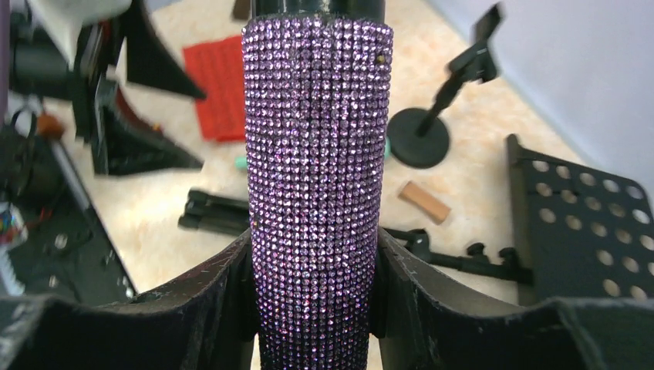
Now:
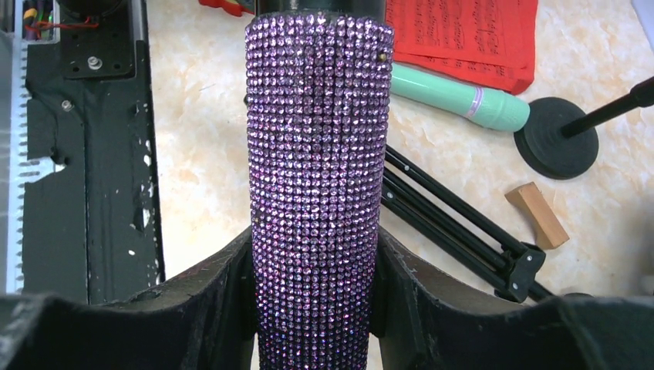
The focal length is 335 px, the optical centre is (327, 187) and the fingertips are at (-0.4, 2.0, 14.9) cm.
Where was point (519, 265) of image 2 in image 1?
[415, 249]
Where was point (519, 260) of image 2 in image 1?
[414, 245]
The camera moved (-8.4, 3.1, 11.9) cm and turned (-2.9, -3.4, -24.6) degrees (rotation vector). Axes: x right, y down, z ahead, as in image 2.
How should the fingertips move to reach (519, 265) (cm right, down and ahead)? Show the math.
Same point in image 1: (415, 249)
Lens distortion: small
Without the rotation = (415, 249) rotated by (2.9, 3.4, 24.6) degrees = (404, 268)
Parallax in x = 404 - 519 = -115 px
Pixels from centre = 404 - 327 = 77 px
Depth = (focal length * move right - pixels from centre * move ahead) / parallax = (335 * (-8.4) - 77 * 11.9) / (-115) = (-2814 - 916.3) / (-115) = -3730.3 / (-115) = 32.4 cm
Right of the camera ~ 18.8 cm
Down from the camera ~ 7.7 cm
Offset = (right, down, depth) - fingertips = (18.8, 7.7, 32.4) - (-0.4, 2.0, 14.9) = (19.2, 5.7, 17.5) cm
Between the fingers? no
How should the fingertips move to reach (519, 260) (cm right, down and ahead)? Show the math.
Same point in image 1: (414, 245)
Lens distortion: small
Without the rotation = (414, 245) rotated by (2.9, 3.4, 24.6) degrees = (405, 264)
Parallax in x = 405 - 519 = -114 px
Pixels from centre = 405 - 327 = 78 px
Depth = (focal length * move right - pixels from centre * move ahead) / parallax = (335 * (-8.4) - 78 * 11.9) / (-114) = (-2814 - 928.2) / (-114) = -3742.2 / (-114) = 32.8 cm
Right of the camera ~ 19.0 cm
Down from the camera ~ 7.3 cm
Offset = (right, down, depth) - fingertips = (19.0, 7.3, 32.8) - (-0.4, 2.0, 14.9) = (19.4, 5.3, 17.9) cm
Between the fingers? no
